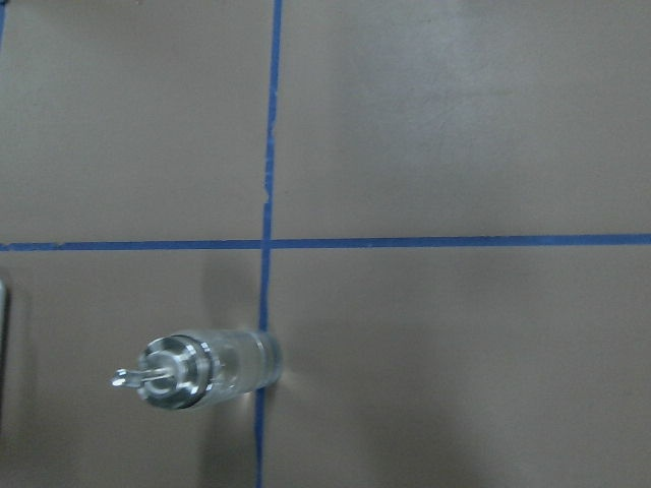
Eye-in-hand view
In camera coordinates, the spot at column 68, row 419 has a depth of 52.4 cm.
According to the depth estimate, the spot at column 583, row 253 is 44.1 cm from the camera.
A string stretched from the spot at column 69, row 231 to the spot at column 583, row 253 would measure 56.3 cm.
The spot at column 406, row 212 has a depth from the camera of 48.2 cm.
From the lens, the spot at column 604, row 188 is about 44.6 cm away.
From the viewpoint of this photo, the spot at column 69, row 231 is 56.3 cm away.
